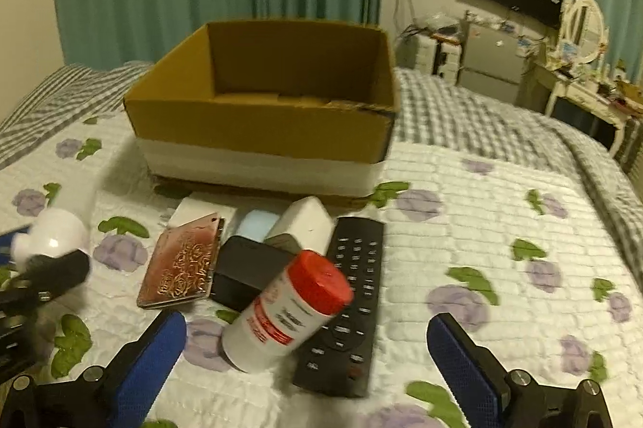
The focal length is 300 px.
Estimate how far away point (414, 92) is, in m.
0.393
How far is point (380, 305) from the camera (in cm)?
19.4
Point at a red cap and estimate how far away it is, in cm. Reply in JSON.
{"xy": [319, 283], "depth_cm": 13.8}
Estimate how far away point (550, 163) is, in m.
0.314
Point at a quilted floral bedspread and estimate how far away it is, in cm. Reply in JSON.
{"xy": [500, 289], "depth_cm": 19.7}
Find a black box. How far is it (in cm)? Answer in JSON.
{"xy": [246, 270], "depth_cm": 19.3}
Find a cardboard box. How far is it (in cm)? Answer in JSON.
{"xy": [260, 107], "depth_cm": 18.2}
